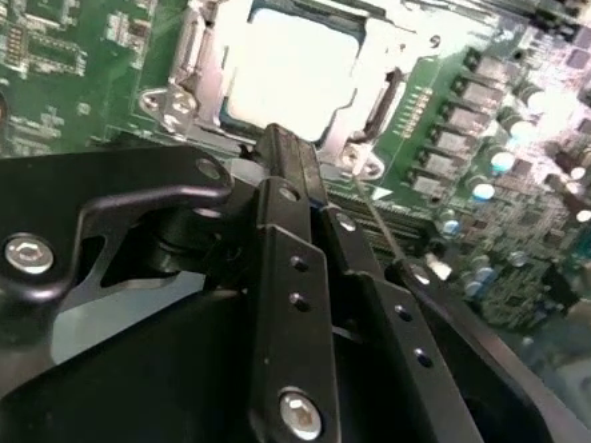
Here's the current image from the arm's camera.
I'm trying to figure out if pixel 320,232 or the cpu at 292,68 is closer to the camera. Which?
Pixel 320,232.
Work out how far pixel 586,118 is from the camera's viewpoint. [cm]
21.6 cm.
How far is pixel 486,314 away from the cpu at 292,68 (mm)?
160 mm.
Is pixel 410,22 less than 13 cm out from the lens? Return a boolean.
False
